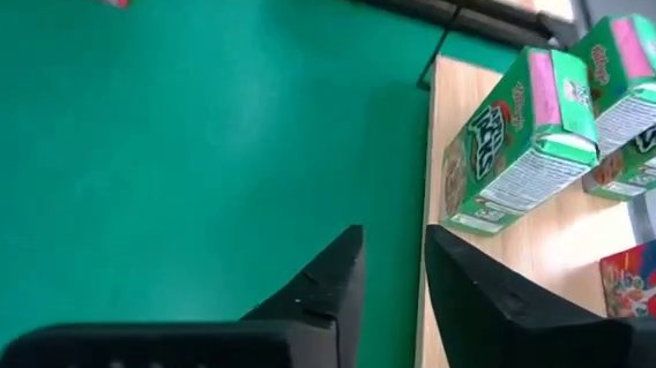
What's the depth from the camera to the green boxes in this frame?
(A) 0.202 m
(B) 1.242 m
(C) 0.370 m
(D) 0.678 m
A

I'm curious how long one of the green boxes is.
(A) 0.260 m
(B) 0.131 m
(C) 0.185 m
B

